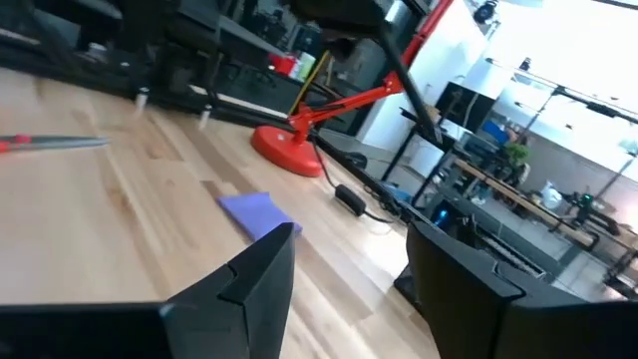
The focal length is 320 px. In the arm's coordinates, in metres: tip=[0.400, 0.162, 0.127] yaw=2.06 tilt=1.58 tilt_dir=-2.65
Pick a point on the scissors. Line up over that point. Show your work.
Scissors: at (21, 143)
Spot straight below the gripper: below the picture
Error right in the picture ≈ -0.241 m
Error up in the picture ≈ 0.173 m
Picture right, in the arm's axes = (cos(yaw), sin(yaw)) = (cos(2.06), sin(2.06)) = (-0.470, 0.883)
Picture up, in the arm's axes = (-sin(yaw), cos(yaw)) = (-0.883, -0.470)
Move = error right × picture right + error up × picture up = -0.241 × (-0.470, 0.883) + 0.173 × (-0.883, -0.470) = (-0.039, -0.294) m
New position = tip + move = (0.400, 0.162) + (-0.039, -0.294) = (0.361, -0.132) m
Length of the move = √((-0.039)² + (-0.294)²) = 0.297 m
Lined up before the move (within 0.02 m)? 0.297 ≥ 0.02, so no
